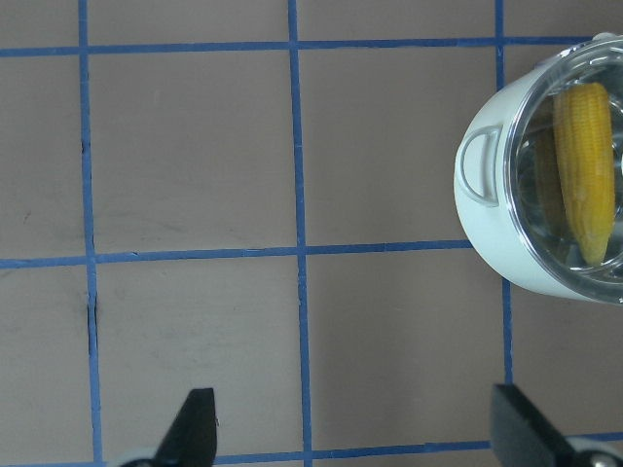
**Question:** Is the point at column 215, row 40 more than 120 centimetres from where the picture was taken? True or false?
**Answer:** false

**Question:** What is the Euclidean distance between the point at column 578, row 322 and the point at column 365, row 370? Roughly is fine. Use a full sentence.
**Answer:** distance from the point at column 578, row 322 to the point at column 365, row 370 is roughly 26 centimetres

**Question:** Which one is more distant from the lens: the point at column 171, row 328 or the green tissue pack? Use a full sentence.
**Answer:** This photo doesn't show any green tissue pack.

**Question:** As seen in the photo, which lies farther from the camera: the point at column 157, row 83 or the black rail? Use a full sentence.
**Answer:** I can't see the black rail here.

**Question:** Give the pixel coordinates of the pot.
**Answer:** column 487, row 234

